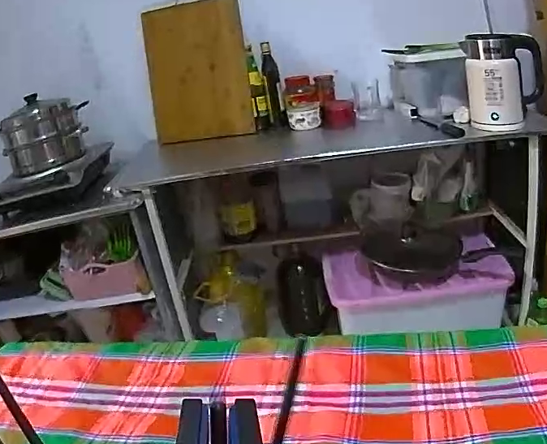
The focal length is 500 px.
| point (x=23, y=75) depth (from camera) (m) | 1.52 |
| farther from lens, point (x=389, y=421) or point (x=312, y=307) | point (x=312, y=307) |
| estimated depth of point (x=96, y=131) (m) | 1.61 |
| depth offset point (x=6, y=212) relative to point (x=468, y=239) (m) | -0.19 |
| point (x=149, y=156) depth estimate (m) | 1.44 |
